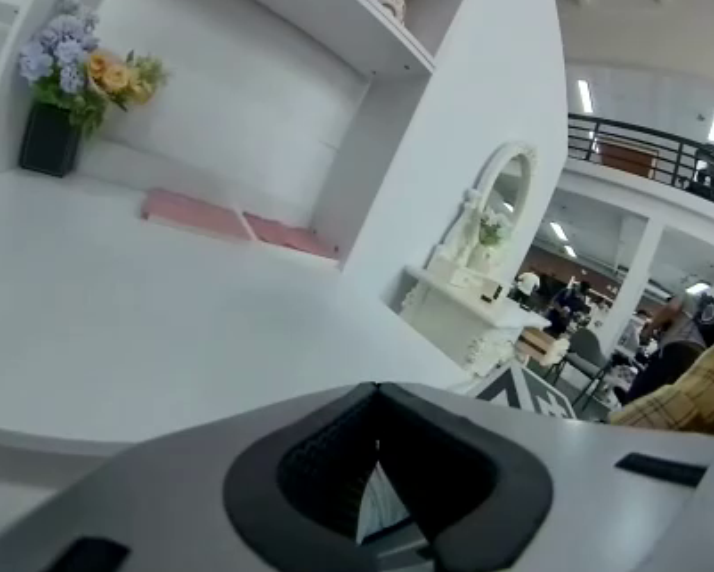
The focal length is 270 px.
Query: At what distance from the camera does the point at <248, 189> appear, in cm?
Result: About 61.8 centimetres.
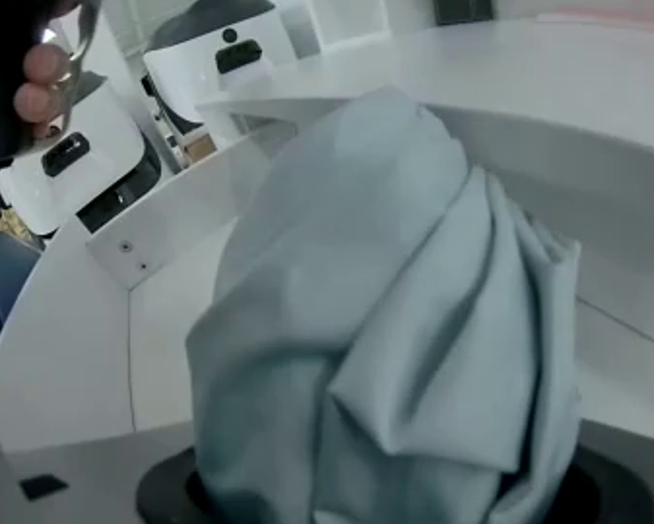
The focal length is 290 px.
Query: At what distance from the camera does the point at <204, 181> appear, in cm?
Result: About 33.3 centimetres.
